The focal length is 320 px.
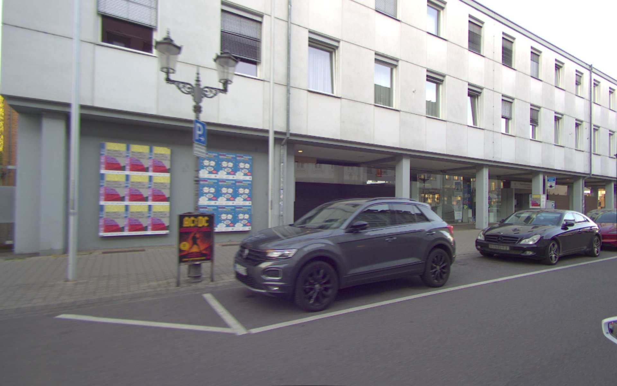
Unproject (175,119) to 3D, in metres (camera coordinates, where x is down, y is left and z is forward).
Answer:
(-2.12, 3.94, 9.25)

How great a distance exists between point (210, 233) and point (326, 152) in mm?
9278

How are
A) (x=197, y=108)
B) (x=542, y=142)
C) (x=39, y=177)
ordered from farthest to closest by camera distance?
(x=542, y=142) > (x=39, y=177) > (x=197, y=108)

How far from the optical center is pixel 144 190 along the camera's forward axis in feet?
30.7

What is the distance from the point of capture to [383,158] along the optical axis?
1548cm

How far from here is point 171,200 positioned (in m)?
9.87

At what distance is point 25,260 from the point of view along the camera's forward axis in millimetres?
7186

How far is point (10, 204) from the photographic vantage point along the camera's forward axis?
26.9 ft

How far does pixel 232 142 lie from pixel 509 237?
28.8 feet

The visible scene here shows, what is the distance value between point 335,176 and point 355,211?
11.3m

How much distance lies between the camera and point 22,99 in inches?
296

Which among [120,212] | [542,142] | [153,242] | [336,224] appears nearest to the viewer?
[336,224]

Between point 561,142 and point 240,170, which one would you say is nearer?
point 240,170

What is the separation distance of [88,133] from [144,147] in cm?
140

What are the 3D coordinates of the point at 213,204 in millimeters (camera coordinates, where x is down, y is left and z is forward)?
(294, 3201, 10381)

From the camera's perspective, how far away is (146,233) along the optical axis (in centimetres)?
949

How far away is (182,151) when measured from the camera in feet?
32.9

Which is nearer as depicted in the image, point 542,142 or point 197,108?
point 197,108

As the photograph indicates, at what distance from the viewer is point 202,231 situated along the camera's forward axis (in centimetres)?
591

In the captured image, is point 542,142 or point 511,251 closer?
point 511,251

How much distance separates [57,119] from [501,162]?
20.3m

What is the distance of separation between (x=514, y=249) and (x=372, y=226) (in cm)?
539

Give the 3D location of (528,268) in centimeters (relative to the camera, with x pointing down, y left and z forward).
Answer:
(162, -503, 731)
